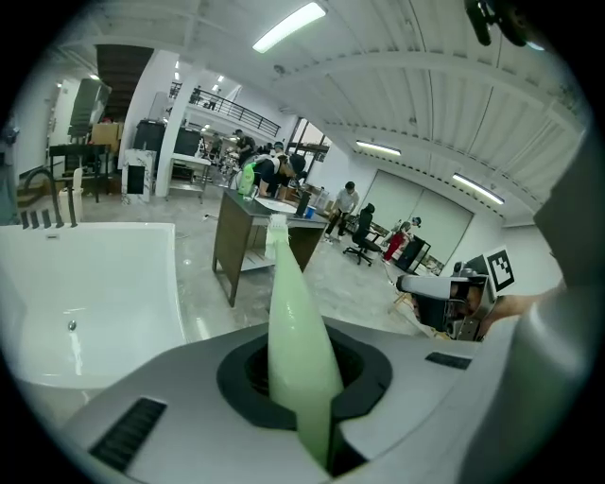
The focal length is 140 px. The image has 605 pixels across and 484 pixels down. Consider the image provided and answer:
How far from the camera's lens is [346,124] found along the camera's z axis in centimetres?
286.5

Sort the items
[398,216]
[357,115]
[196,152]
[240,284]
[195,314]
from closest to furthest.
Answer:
1. [195,314]
2. [240,284]
3. [196,152]
4. [357,115]
5. [398,216]

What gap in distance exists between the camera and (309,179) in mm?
5715

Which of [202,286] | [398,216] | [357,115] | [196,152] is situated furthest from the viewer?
[398,216]

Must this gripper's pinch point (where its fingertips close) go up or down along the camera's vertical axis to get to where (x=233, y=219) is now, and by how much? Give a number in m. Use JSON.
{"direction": "up", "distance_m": 0.197}

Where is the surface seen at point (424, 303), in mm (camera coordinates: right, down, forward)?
(191, 95, 173)

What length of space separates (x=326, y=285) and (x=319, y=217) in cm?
90.6

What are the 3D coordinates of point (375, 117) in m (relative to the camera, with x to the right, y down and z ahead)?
(1.493, -2.576, 2.163)

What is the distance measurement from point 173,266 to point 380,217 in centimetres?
522.9

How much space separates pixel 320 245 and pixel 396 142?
117.07 inches

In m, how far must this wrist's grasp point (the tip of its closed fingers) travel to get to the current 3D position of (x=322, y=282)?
1.707

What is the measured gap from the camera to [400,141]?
2.412 m

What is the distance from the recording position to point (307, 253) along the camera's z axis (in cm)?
141.0

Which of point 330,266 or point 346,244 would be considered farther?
point 346,244

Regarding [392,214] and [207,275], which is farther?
[392,214]

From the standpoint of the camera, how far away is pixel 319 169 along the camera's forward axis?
17.397 feet

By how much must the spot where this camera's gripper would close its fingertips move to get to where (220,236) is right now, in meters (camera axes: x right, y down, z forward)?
(-0.625, -0.104, 0.880)

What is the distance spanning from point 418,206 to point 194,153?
6.006 meters

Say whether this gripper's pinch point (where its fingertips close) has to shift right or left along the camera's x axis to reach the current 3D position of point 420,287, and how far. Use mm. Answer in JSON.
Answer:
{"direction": "right", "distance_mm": 158}

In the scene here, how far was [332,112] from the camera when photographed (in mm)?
2622

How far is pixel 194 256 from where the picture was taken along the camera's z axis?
1.206m

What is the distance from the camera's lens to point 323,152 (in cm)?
510.2

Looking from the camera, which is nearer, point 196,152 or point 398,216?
point 196,152

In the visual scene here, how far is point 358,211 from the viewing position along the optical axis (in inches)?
191.91

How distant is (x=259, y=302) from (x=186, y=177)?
2.841m

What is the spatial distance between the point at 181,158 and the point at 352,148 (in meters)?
5.149

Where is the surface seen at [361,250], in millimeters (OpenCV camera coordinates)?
(1269, 142, 2941)
